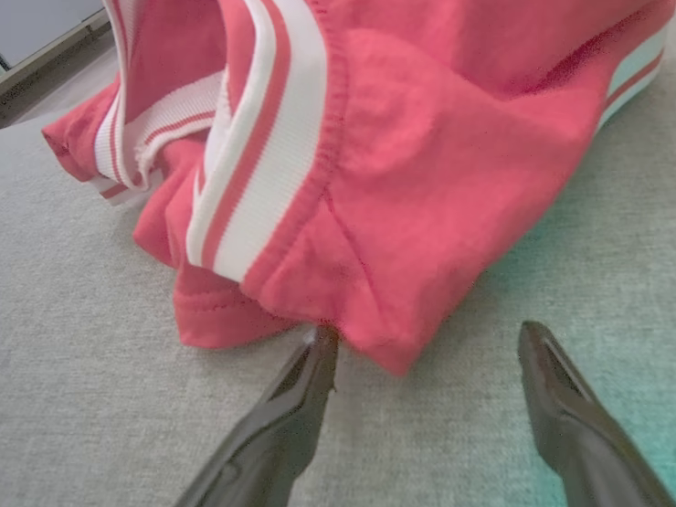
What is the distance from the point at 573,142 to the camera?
0.354 ft

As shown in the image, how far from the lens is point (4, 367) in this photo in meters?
0.174

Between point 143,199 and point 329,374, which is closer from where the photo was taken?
point 329,374

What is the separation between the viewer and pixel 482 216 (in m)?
0.102

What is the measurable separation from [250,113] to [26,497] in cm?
12.2

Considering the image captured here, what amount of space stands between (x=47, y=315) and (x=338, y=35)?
5.74 inches

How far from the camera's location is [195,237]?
11.0 centimetres

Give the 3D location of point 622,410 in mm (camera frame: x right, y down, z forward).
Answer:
(61, 33, 85)

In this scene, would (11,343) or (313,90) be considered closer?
(313,90)

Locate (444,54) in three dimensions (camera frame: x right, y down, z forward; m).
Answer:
(0.028, -0.052, 0.121)

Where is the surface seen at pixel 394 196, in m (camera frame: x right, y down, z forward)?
(0.013, -0.013, 0.106)

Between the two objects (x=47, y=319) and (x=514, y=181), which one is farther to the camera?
(x=47, y=319)

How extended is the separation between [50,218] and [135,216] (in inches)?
2.35

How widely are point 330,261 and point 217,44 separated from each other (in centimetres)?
10.2

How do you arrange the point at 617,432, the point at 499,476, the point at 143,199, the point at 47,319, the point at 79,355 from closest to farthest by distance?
the point at 617,432 → the point at 499,476 → the point at 79,355 → the point at 47,319 → the point at 143,199

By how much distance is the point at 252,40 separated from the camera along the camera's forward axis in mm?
116

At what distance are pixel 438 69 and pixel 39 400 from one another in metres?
0.155

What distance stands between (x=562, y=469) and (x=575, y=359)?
0.034 metres

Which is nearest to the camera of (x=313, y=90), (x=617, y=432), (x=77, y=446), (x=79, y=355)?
(x=617, y=432)

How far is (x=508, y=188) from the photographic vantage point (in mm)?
105

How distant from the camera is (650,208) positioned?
11.7 centimetres

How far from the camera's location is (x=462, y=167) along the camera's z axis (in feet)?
0.348

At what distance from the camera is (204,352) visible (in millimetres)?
141
